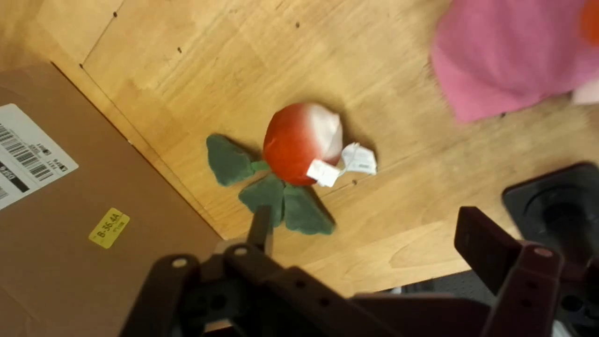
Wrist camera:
Estimate the true distance between the plush radish located at <289, 140> and the spot at <221, 91>. Reply in plain English.
Answer: The spot at <221, 91> lies at a distance from the plush radish located at <289, 140> of about 131 millimetres.
Estimate the true distance between the spot at <3, 116> and the spot at <420, 301>. Reply in plain English.
Answer: The spot at <420, 301> lies at a distance from the spot at <3, 116> of about 473 millimetres.
Estimate the true distance between the spot at <37, 280> and the spot at <385, 157>. Reply in plain English.
Answer: The spot at <385, 157> lies at a distance from the spot at <37, 280> of about 362 millimetres.
Estimate the true distance between the spot at <278, 33> and the spot at <41, 311>. Reply in plain English.
Answer: The spot at <41, 311> lies at a distance from the spot at <278, 33> of about 346 millimetres.
